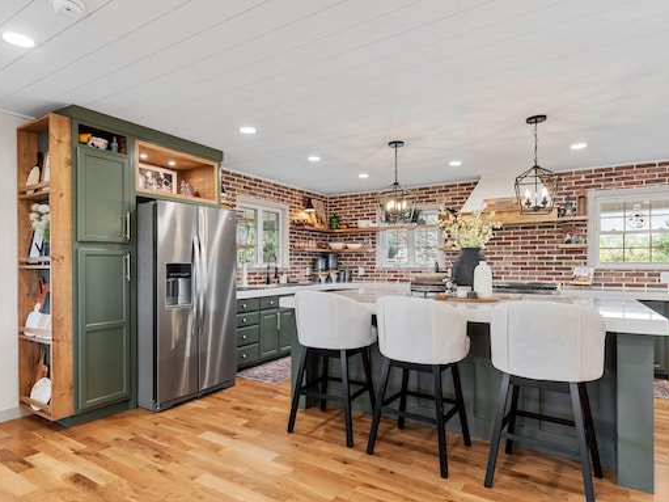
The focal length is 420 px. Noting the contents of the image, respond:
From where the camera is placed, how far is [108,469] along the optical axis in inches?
96.0

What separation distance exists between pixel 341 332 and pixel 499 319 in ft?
3.35

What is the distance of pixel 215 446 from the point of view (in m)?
2.75

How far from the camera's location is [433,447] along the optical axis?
8.95 feet

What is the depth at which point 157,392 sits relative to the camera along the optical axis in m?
3.39

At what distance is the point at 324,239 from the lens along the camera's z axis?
7081mm

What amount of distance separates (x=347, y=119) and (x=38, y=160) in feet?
8.43

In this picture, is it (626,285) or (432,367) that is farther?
(626,285)

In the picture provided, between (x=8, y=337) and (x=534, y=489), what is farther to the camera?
(x=8, y=337)

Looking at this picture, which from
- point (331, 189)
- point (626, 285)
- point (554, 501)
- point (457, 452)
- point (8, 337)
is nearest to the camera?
point (554, 501)

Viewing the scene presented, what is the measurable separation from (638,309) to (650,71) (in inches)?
56.9

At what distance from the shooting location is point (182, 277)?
3708 millimetres

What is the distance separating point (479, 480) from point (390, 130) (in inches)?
107

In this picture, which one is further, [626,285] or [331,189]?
[331,189]

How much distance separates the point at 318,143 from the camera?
4.07 metres

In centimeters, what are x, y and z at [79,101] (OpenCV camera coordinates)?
(-187, -109, 303)

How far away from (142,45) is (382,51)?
130 cm

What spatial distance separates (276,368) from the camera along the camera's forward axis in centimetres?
476

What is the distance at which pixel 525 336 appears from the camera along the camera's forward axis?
2.17 metres

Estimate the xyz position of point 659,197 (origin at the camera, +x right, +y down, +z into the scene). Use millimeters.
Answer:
(3726, -614, 4855)

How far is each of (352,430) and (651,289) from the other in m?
4.09

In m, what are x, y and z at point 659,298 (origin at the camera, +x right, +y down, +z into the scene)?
(3.38, 0.49, 4.39)

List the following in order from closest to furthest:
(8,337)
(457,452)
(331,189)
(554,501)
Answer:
(554,501)
(457,452)
(8,337)
(331,189)
